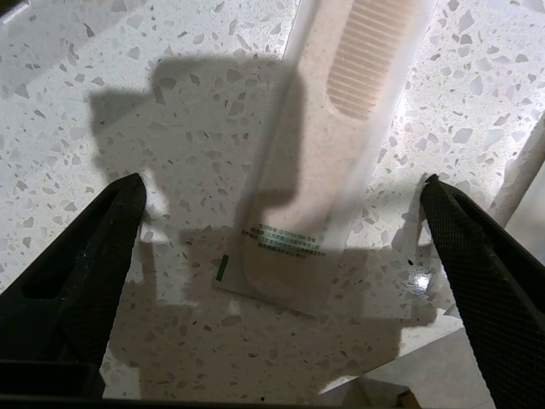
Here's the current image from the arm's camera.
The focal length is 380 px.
Check whether the distance from the camera to the comb at pixel x=322, y=170 exceeds 29cm. Yes or no? no
Estimate the distance from the camera to the spot at x=523, y=232. 12.2cm
What distance is the spot at x=8, y=158 from the camera at? 12.2cm
